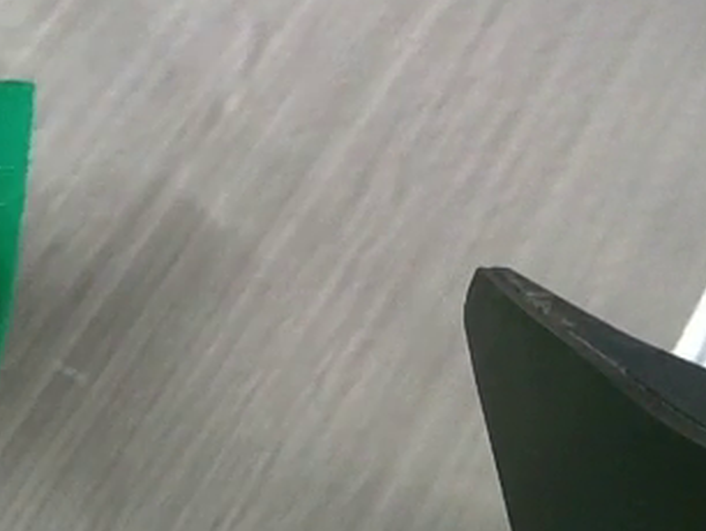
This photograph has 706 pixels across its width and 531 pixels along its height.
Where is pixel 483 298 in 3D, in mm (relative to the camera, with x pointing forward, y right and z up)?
(149, 20, -5)

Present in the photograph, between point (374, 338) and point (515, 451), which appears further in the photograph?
point (374, 338)

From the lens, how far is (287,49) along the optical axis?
182 mm

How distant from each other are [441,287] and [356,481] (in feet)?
0.166

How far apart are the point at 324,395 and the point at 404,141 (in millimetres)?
60

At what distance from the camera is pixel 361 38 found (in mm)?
194

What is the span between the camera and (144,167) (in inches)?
6.52

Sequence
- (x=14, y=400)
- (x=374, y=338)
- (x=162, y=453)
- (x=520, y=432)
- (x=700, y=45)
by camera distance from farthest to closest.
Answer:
(x=700, y=45) > (x=374, y=338) > (x=162, y=453) > (x=14, y=400) > (x=520, y=432)

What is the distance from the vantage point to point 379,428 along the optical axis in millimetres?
222

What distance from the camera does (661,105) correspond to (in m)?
0.272

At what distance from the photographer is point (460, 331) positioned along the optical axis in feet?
0.769

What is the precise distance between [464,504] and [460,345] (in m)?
0.045

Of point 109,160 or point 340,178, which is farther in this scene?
point 340,178

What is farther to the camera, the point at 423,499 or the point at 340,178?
the point at 423,499

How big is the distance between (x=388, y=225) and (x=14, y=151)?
0.092 metres

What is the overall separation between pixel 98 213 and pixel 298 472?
8.0 centimetres

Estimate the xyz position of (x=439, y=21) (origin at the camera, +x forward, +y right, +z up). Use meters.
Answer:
(0.208, 0.020, 0.056)

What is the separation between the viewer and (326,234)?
199 millimetres

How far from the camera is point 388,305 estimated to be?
216 mm

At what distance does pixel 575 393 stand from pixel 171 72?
95 millimetres

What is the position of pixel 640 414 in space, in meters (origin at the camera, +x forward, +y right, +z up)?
(0.096, 0.028, -0.014)

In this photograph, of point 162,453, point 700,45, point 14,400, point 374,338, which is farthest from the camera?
point 700,45

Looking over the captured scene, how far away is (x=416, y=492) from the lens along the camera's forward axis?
23.5 centimetres
